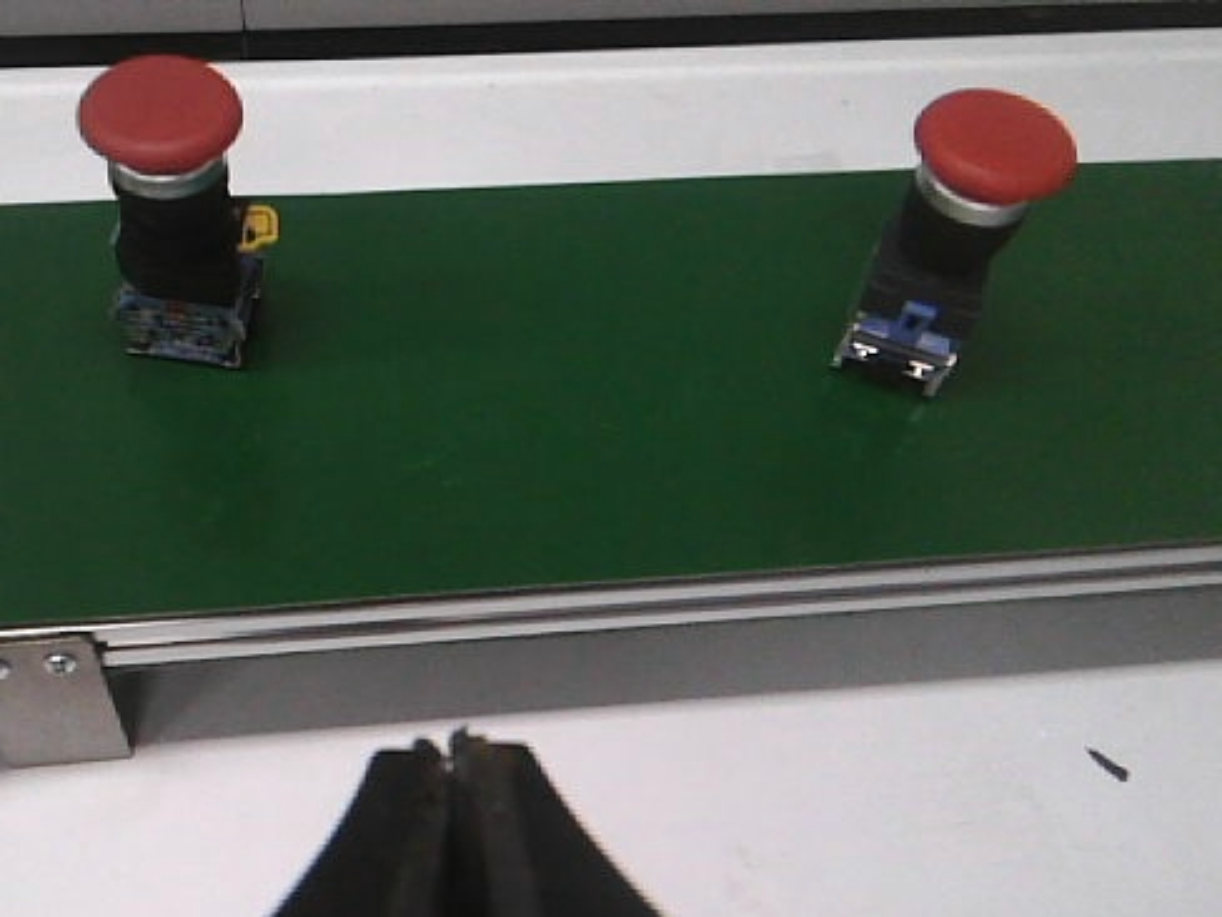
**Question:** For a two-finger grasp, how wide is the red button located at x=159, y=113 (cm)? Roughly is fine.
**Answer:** That'd be about 4 cm.

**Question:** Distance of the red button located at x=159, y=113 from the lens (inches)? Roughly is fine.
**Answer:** Depth: 11 in.

